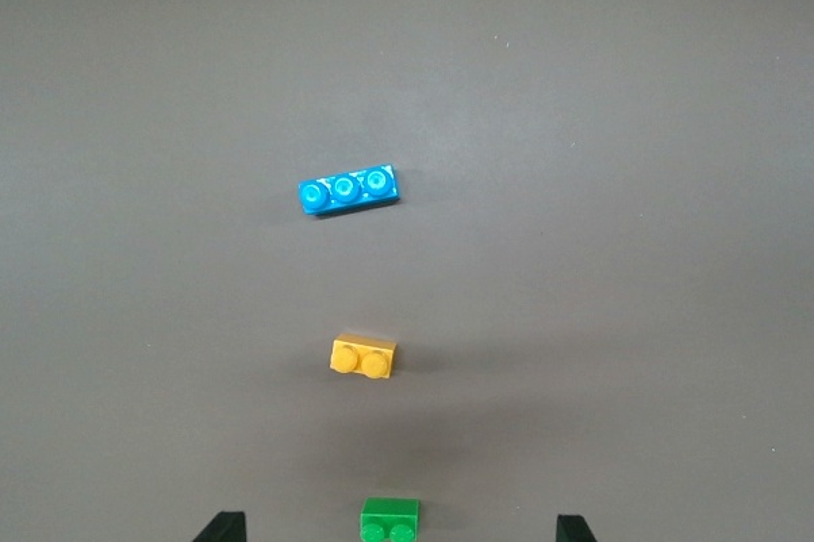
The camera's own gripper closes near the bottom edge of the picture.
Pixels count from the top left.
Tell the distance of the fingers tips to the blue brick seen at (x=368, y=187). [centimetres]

40.0 cm

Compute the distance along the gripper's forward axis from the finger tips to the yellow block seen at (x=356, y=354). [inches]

14.9 in

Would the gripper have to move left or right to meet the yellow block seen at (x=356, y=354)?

left

